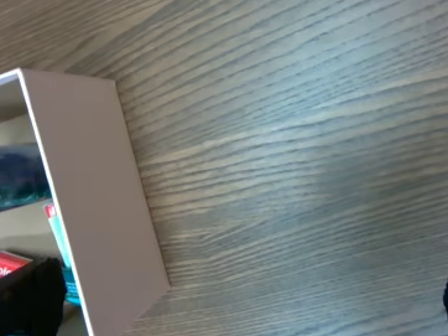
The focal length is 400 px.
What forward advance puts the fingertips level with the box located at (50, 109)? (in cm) 17.5
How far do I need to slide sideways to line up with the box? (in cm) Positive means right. -13.3
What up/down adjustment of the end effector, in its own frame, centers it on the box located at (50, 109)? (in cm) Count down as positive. 2.4
